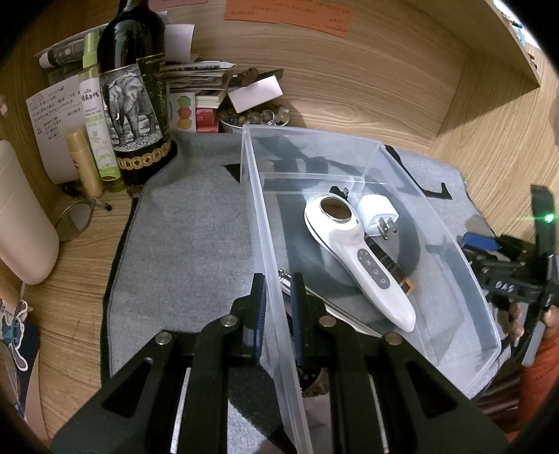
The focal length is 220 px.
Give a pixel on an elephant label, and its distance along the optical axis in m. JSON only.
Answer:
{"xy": [132, 97], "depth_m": 0.130}

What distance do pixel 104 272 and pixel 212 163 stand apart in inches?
7.10

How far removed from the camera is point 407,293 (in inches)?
6.68

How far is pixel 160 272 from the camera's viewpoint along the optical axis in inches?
6.31

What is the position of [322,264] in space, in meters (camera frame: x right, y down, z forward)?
(0.039, 0.035, 0.192)

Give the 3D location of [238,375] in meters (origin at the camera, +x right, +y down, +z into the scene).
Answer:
(-0.029, 0.104, 0.121)

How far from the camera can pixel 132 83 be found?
0.394 ft

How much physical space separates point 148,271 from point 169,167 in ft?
0.37

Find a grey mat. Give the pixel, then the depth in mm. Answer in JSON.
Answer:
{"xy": [182, 244], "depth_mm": 182}

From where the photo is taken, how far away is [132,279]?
15.0 centimetres

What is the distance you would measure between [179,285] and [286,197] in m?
0.15

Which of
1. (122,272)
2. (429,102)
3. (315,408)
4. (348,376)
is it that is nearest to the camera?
(348,376)

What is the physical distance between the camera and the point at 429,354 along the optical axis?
139 millimetres

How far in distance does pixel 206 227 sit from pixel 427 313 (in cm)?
23.7

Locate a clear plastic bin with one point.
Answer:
(431,247)

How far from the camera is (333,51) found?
0.27 m

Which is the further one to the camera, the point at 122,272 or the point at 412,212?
the point at 412,212

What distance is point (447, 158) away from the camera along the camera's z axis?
1.305ft

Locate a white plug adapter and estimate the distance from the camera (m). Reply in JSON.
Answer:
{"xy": [378, 213], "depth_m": 0.196}

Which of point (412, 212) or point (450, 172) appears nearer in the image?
point (412, 212)

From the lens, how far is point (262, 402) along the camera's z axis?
0.360 feet

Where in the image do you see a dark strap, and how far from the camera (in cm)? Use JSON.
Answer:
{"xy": [394, 269], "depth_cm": 18.3}
